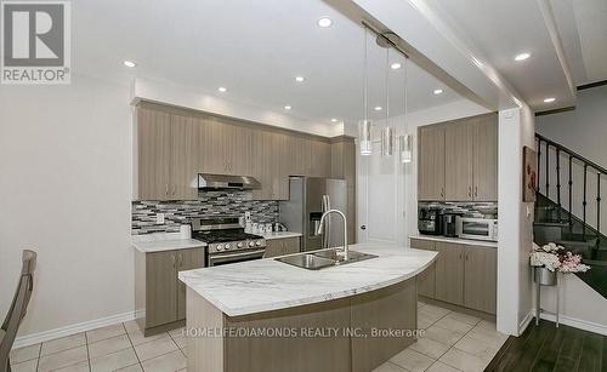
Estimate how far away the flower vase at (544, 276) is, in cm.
342.6
